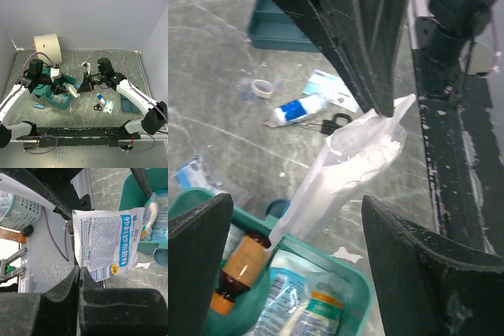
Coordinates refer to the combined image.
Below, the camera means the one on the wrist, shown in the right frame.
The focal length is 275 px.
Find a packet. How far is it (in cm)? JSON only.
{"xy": [350, 169], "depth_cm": 14.5}
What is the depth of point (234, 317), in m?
0.341
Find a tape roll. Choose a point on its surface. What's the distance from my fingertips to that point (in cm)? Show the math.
Where the fingertips would meet: at (309, 204), depth ~ 14.9 cm
Tape roll: at (262, 87), depth ~ 47.9 cm
Forward = object depth - fingertip depth = 47.9 - 14.9 = 33.0 cm
Right of the fingertips ~ -7.9 cm
Down from the fingertips ~ -16.3 cm
Straight-line distance = sqrt(forward**2 + right**2 + down**2) = sqrt(33.0**2 + (-7.9)**2 + (-16.3)**2) = 37.6 cm
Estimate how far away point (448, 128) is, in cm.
44.7
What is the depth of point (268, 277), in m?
0.360
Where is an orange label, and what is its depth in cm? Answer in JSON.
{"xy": [242, 264], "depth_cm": 32.5}
